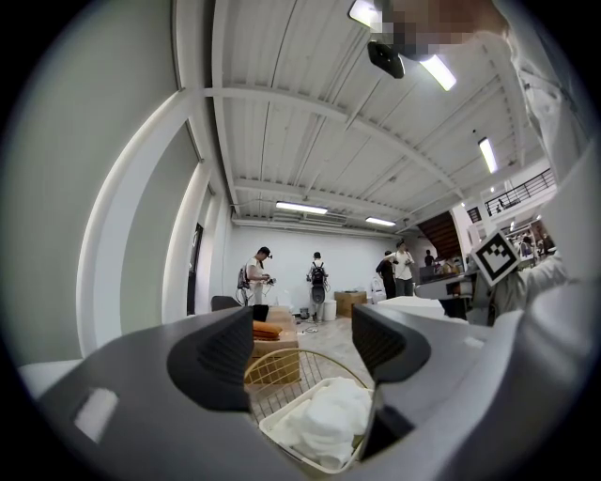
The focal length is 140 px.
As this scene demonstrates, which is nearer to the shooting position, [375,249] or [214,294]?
[214,294]

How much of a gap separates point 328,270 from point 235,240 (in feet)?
9.164

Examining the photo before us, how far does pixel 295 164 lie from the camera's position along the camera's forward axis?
7.430 feet

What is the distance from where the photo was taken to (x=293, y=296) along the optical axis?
11.814 ft

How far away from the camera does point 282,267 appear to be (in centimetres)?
375.3

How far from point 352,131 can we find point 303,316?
390.6 centimetres

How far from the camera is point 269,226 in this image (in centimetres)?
394.4

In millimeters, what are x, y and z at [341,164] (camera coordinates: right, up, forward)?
(682, 1312, 2255)

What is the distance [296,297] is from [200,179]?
3347 mm

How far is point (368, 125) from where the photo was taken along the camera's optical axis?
1346mm

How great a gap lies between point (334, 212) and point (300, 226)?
1051 mm

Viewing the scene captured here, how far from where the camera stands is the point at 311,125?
5.135ft

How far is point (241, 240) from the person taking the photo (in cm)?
363.2

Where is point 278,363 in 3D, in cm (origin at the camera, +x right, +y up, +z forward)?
(-21.4, -110.5, 101.0)

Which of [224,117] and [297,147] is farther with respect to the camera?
[297,147]

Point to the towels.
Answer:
(330, 417)

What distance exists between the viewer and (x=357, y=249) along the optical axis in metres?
4.698
